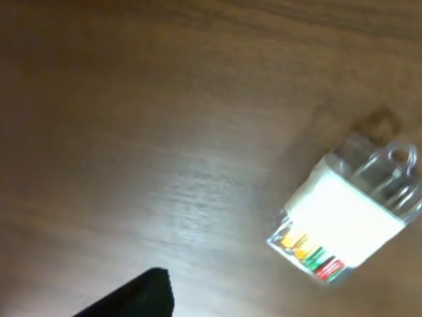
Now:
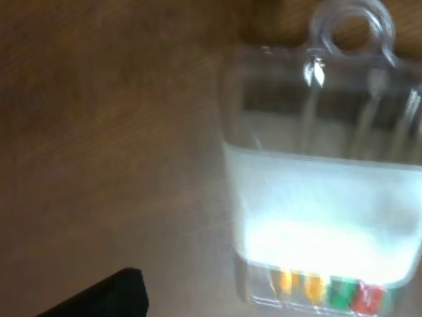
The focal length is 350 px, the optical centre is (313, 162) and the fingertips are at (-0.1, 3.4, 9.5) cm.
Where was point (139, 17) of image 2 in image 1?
[316, 90]
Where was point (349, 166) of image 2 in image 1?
[366, 197]
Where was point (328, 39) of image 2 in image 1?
[390, 152]
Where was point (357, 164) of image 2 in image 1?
[370, 199]
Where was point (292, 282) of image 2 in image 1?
[297, 241]
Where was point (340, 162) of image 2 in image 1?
[363, 194]
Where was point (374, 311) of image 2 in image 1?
[325, 278]
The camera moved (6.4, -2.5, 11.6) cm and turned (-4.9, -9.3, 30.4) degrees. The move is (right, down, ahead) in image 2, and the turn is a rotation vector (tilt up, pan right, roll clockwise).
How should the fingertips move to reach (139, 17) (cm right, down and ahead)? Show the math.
Same point in image 1: (316, 90)
Lens distortion: small
Corrected for the turn = (316, 90) rotated by (4.9, 9.3, -30.4) degrees = (325, 53)
Parallax in x = 325 − 139 = 186 px
Pixels from centre = 325 − 313 = 12 px
Depth = (focal length × move right − pixels from centre × move ahead) ÷ parallax = (350 × 6.4 − 12 × 11.6) ÷ 186 = (2240 − 139.2) ÷ 186 = 2100.8 ÷ 186 = 11.3 cm
Right of the camera = (x − centre x) × depth ÷ focal length = (139 − 313) × 11.3 ÷ 350 = -5.6 cm
Down from the camera = (y − centre y) × depth ÷ focal length = (17 − 162) × 11.3 ÷ 350 = -4.7 cm
Offset = (right, down, depth) − fingertips = (-5.6, -4.7, 11.3) − (-0.1, 3.4, 9.5) = (-5.5, -8.1, 1.8) cm
Between the fingers? no
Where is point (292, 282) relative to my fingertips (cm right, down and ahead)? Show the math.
Same point in image 1: (297, 241)
Lens distortion: small
Corrected for the turn = (297, 241) rotated by (4.9, 9.3, -30.4) degrees = (386, 195)
Parallax in x = 386 − 292 = 94 px
Pixels from centre = 386 − 313 = 73 px
Depth = (focal length × move right − pixels from centre × move ahead) ÷ parallax = (350 × 6.4 − 73 × 11.6) ÷ 94 = (2240 − 846.8) ÷ 94 = 1393.2 ÷ 94 = 14.8 cm
Right of the camera = (x − centre x) × depth ÷ focal length = (292 − 313) × 14.8 ÷ 350 = -0.9 cm
Down from the camera = (y − centre y) × depth ÷ focal length = (282 − 162) × 14.8 ÷ 350 = 5.1 cm
Offset = (right, down, depth) − fingertips = (-0.9, 5.1, 14.8) − (-0.1, 3.4, 9.5) = (-0.8, 1.7, 5.3) cm
Between the fingers? no
